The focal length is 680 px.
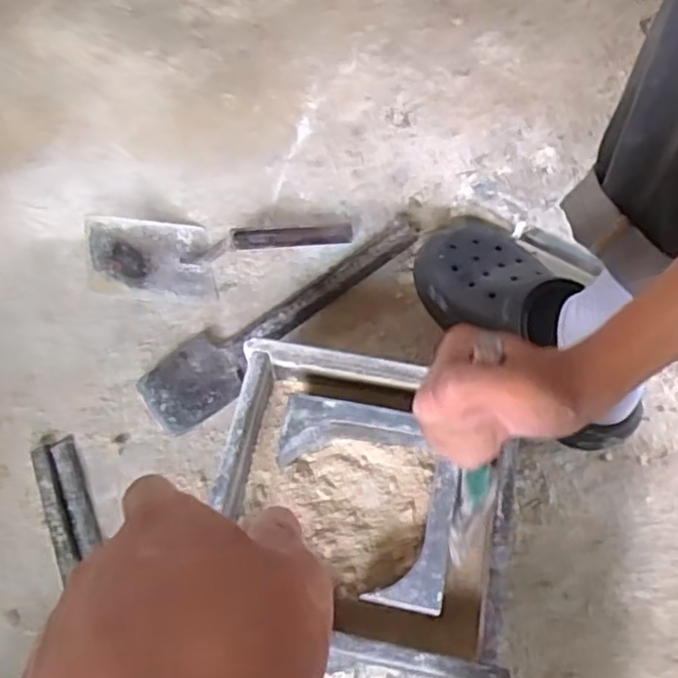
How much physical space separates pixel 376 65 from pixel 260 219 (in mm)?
285

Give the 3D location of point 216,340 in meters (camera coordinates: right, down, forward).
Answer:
(-0.130, 0.001, 0.729)

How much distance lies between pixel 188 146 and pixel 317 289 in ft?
0.872

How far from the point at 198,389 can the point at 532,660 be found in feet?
1.300

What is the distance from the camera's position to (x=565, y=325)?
58.2 centimetres

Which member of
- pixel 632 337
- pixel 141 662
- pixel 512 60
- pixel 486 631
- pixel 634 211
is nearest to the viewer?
pixel 141 662

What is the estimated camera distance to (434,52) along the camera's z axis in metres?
0.918

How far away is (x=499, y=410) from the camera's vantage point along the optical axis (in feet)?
1.169

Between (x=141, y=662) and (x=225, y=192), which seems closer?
(x=141, y=662)

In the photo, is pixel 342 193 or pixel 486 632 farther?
pixel 342 193

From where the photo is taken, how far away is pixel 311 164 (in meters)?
0.834

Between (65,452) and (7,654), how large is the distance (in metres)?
0.182

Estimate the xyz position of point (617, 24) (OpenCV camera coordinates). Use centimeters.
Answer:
(38.9, -44.0, 93.2)

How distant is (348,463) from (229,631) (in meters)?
0.453

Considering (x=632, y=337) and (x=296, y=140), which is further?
(x=296, y=140)

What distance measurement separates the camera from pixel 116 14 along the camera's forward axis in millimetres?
982

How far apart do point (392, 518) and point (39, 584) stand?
34.8 centimetres

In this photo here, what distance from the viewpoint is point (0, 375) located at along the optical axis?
74.7 cm

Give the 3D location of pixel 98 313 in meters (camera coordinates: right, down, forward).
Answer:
(-0.267, -0.028, 0.769)

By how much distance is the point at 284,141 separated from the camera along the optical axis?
0.852 meters

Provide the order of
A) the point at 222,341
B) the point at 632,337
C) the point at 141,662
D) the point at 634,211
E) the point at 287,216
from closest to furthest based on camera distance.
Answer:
the point at 141,662
the point at 632,337
the point at 634,211
the point at 222,341
the point at 287,216

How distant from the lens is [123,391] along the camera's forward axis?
0.725 metres

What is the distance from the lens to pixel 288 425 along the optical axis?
0.553 meters
